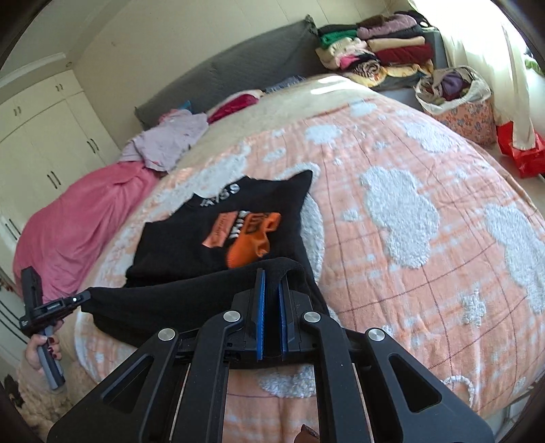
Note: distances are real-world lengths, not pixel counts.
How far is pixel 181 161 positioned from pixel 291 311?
3.453 ft

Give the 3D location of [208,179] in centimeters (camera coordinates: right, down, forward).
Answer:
(-17.0, -12.1, 55.0)

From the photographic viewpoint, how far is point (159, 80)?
1729 mm

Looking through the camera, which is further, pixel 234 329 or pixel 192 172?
pixel 192 172

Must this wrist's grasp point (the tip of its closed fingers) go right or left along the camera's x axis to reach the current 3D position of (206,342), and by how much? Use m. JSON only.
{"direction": "left", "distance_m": 0.023}

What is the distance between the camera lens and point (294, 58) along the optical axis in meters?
1.467

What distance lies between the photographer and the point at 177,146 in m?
1.004

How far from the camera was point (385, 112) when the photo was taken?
43.4cm

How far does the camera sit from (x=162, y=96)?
1751 mm

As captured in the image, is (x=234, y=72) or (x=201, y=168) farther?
(x=234, y=72)

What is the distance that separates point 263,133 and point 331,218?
52.2 centimetres

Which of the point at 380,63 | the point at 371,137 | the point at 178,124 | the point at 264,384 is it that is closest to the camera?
the point at 264,384

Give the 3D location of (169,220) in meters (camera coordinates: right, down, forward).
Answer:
(-0.230, -0.006, 0.435)

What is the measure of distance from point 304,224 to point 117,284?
447 mm

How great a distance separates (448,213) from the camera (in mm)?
180

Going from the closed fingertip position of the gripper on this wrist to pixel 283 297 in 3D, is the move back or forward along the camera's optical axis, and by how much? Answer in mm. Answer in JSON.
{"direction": "back", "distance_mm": 39}

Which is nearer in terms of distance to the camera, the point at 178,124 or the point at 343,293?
the point at 343,293

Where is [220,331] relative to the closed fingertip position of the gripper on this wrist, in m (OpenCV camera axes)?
(-0.019, 0.002, -0.063)

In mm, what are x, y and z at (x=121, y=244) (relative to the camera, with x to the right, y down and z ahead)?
(-464, 65, 530)

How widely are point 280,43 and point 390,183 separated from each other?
1.967 meters

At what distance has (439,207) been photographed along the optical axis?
189 millimetres

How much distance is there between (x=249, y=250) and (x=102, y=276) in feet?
1.749

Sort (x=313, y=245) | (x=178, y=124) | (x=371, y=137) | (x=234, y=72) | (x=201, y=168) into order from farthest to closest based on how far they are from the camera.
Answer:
(x=234, y=72) > (x=178, y=124) > (x=201, y=168) > (x=371, y=137) > (x=313, y=245)

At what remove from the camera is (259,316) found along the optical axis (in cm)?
7.8

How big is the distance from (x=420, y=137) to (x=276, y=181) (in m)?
0.295

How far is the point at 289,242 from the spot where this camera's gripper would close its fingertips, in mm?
105

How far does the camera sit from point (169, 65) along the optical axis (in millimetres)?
1622
